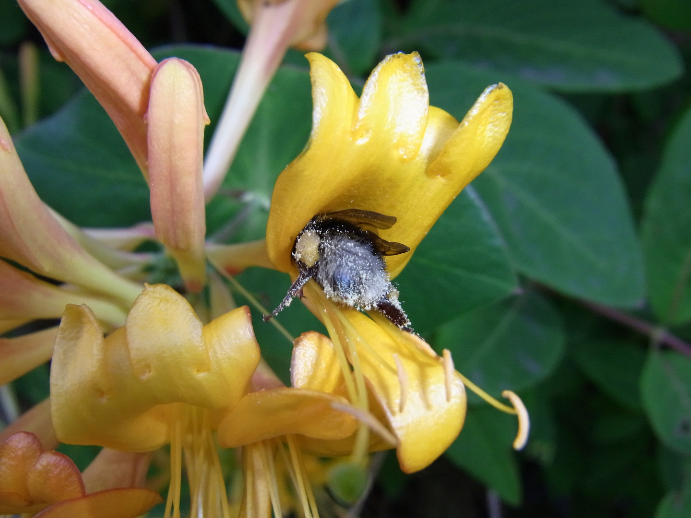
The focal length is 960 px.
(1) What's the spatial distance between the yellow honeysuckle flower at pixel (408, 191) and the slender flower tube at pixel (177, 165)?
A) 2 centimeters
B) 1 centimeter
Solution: A) 2 centimeters
